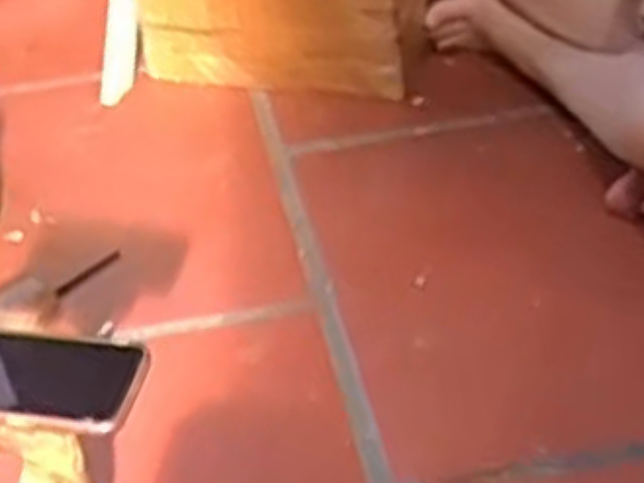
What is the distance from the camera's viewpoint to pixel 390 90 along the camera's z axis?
1.39 m

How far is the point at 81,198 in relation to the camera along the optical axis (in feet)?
4.11

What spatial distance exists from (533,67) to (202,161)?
0.36 metres

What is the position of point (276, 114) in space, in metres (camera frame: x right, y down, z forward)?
(-0.051, -0.142, 1.416)

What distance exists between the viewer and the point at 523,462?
96.6 cm

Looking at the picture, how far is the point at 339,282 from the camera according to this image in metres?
1.13

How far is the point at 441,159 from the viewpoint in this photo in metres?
1.25

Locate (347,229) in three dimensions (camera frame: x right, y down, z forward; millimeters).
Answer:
(23, -10, 1174)

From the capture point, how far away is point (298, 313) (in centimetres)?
111.4

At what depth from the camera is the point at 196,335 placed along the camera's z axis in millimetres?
1099

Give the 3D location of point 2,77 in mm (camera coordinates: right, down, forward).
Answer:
(-399, -205, 1565)

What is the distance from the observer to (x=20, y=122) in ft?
4.53

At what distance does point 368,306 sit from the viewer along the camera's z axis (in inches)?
43.34
